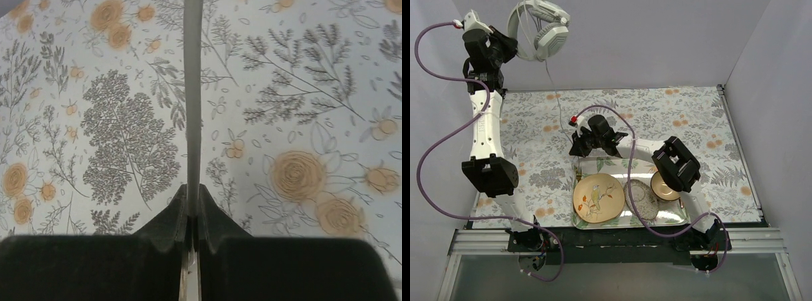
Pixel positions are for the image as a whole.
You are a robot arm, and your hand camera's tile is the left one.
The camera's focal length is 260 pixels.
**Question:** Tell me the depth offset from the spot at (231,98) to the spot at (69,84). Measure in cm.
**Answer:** 7.0

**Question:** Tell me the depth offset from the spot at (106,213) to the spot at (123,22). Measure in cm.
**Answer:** 5.2

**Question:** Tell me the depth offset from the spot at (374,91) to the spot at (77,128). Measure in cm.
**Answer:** 8.6

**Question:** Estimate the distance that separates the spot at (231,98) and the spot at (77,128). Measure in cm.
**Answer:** 17.1

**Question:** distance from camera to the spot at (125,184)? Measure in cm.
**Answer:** 24.6

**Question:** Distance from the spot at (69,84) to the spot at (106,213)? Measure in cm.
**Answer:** 16.1

